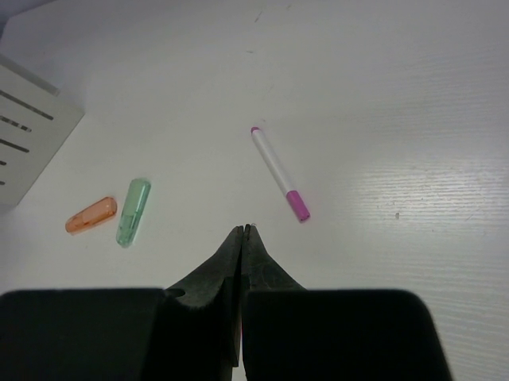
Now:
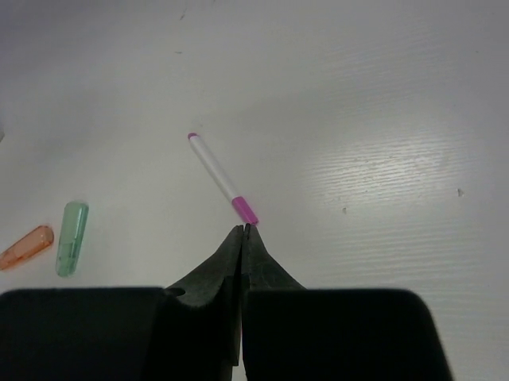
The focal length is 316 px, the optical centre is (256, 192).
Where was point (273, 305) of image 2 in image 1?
on the gripper
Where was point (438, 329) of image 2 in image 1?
[485, 345]
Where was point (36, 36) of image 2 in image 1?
[122, 29]
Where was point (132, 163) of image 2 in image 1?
[195, 150]
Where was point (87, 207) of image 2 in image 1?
[149, 185]
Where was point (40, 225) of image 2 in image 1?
[106, 197]
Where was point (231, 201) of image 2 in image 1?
[286, 194]
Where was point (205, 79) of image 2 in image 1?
[272, 78]
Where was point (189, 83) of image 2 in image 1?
[257, 81]
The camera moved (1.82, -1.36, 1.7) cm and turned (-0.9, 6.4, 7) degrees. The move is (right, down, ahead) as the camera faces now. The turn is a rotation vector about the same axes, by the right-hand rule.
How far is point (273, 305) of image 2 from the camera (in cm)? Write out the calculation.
Same point in image 1: it moves with the camera, so can't triangulate
Estimated depth ≈ 3.2 cm
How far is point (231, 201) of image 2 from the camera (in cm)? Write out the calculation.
Same point in image 1: (286, 194)
Lens distortion: small
With the camera's turn undone = (286, 194) rotated by (0.9, -6.4, -7) degrees = (250, 188)
Parallax in x = 250 − 231 = 19 px
Pixels from centre = 250 − 256 = -6 px
Depth = (focal length × move right − pixels from centre × move ahead) ÷ parallax = (316 × 1.82 − (-6) × 1.7) ÷ 19 = (575.12 − (-10.2)) ÷ 19 = 585.32 ÷ 19 = 30.8 cm
